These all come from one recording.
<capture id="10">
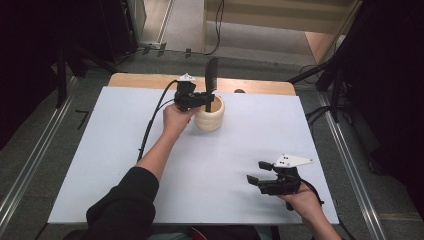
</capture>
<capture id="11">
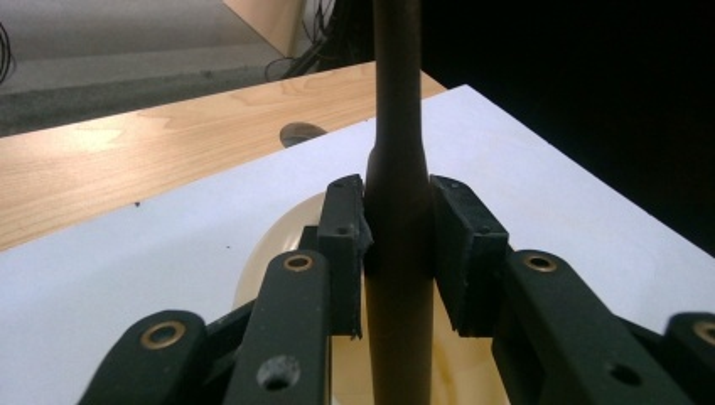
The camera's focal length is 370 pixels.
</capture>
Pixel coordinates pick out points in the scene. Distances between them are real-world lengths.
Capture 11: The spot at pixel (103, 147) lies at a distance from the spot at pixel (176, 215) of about 9.2 cm.
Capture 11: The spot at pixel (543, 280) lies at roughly 6.7 cm from the camera.
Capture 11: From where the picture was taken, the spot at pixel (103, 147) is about 24.8 cm away.
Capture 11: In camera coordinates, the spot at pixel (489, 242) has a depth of 7.7 cm.
